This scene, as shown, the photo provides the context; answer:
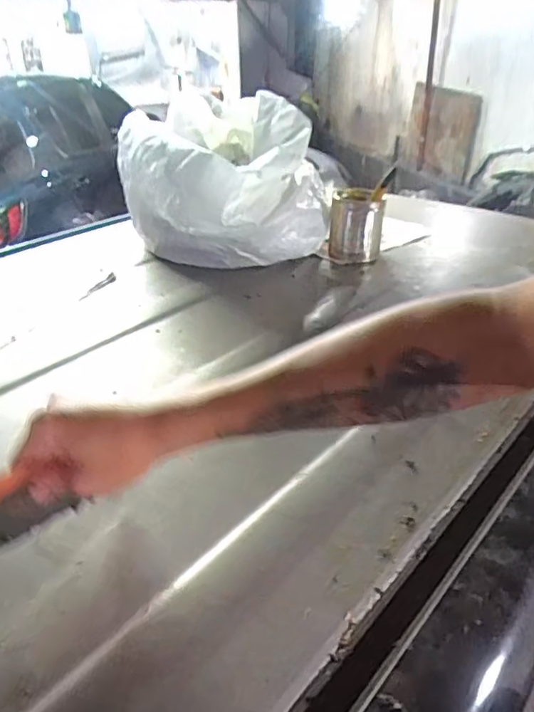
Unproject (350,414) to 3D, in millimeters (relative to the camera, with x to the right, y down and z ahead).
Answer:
(56, 40, 367)

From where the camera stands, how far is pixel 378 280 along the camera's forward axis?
91.2 cm

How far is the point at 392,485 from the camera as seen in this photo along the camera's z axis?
0.537 metres

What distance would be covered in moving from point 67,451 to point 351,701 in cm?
27.1

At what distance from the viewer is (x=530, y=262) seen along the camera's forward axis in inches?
40.92

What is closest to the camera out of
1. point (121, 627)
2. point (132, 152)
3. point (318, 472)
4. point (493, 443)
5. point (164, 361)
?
point (121, 627)

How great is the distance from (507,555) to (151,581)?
1.015 feet

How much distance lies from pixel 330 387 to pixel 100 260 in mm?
731

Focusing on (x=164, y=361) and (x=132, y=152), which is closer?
(x=164, y=361)

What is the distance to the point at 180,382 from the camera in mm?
623

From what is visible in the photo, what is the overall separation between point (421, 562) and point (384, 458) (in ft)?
0.360

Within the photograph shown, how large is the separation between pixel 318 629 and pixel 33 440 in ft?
0.840

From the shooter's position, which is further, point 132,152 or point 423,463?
point 132,152

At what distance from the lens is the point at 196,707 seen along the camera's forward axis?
0.368m

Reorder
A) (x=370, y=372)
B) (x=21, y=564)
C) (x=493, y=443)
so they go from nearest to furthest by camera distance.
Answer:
1. (x=370, y=372)
2. (x=21, y=564)
3. (x=493, y=443)

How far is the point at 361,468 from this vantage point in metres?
0.547

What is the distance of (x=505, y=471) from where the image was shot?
0.580 metres

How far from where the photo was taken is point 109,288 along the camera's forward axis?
887 mm

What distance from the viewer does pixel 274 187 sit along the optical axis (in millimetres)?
845

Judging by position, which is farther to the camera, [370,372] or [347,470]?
[347,470]

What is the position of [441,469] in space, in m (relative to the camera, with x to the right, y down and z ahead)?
(0.181, 0.118, 0.568)

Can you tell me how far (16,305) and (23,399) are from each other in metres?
0.243

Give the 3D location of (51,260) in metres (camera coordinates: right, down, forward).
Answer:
(-0.377, -0.168, 0.954)
